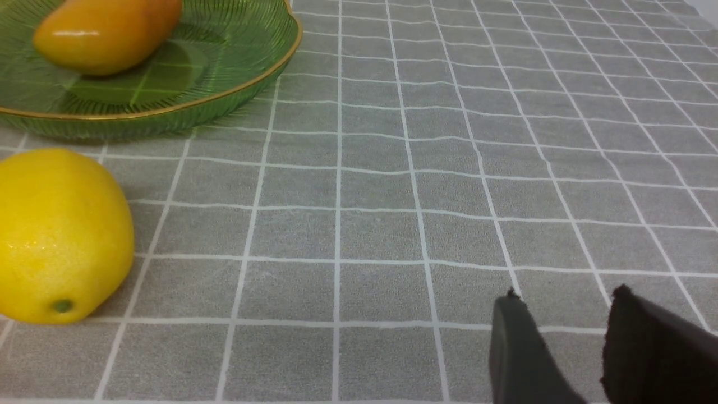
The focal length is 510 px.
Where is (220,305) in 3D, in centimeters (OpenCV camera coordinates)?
(-7.2, 4.5, 24.6)

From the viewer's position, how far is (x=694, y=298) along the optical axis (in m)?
0.278

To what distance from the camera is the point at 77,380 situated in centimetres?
21.3

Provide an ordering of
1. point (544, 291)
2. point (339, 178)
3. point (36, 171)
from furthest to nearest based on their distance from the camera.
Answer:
point (339, 178)
point (544, 291)
point (36, 171)

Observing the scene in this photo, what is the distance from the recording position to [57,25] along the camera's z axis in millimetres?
347

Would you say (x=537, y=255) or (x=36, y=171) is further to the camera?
(x=537, y=255)

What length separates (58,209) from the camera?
0.204 metres

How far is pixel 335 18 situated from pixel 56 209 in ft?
1.146

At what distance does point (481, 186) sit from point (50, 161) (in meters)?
0.236

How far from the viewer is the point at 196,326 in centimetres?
23.6

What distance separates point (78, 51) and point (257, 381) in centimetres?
27.1

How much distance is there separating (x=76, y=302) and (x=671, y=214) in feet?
1.092

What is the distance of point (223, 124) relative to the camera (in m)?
0.349

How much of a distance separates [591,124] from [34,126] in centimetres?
37.6

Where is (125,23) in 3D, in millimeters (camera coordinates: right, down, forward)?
(-172, -133, 361)

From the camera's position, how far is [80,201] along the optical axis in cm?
21.1

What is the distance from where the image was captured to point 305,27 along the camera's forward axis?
1.527 feet

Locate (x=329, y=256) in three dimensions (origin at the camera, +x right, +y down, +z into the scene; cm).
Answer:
(-2.2, 2.4, 27.4)

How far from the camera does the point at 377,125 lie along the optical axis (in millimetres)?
365

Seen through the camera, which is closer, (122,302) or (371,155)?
(122,302)

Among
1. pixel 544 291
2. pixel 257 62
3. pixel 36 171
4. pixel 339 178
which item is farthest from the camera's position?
pixel 257 62

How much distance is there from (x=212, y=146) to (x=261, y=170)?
40 millimetres

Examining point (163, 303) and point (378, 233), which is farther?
point (378, 233)
